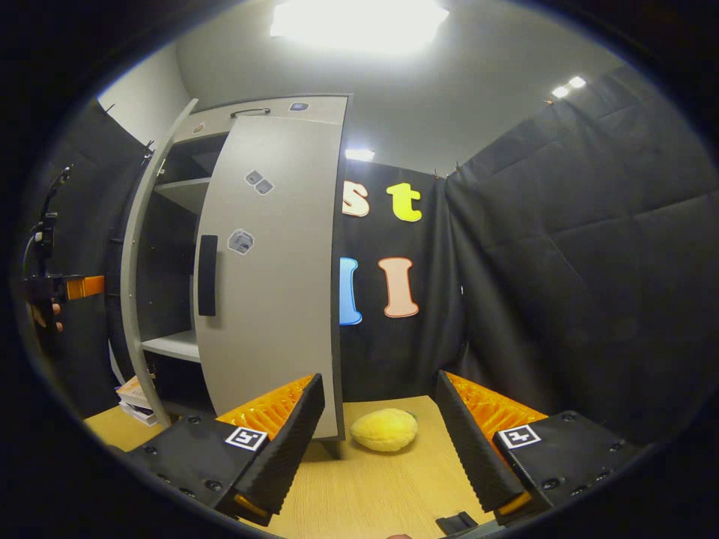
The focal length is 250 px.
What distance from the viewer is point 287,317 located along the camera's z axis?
13.05 inches

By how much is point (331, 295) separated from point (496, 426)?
300 mm

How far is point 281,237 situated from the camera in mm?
340

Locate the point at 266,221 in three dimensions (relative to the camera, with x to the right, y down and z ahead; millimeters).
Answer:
(-141, -81, 336)

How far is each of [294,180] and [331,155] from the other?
0.284ft

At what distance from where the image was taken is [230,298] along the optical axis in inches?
12.21

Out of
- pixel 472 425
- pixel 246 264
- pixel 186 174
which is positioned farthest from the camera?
pixel 186 174

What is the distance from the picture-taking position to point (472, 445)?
6.5 cm

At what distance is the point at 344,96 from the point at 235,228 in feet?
1.383

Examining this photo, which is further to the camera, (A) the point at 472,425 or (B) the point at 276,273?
(B) the point at 276,273

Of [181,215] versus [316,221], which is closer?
[316,221]

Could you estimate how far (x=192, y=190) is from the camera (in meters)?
0.399

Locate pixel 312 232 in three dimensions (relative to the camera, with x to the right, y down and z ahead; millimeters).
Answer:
(-71, -63, 353)

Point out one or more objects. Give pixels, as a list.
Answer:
- shelf (176,344)
- wooden table (378,494)

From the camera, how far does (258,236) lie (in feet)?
1.084

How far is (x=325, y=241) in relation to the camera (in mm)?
356

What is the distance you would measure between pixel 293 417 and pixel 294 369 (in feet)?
0.847

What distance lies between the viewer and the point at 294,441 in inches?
3.14
